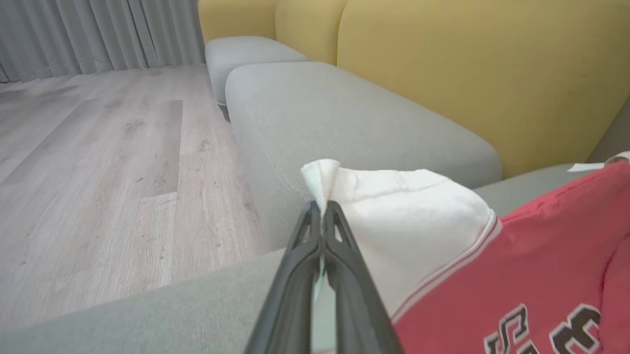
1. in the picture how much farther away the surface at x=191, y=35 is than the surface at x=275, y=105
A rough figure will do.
Around 205 cm.
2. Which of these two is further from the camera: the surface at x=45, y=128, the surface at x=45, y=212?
The surface at x=45, y=128.
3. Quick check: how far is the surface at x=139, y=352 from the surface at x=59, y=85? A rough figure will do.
Around 308 cm.
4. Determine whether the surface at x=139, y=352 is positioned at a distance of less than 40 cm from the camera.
Yep.
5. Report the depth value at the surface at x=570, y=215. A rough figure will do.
Around 19 cm.
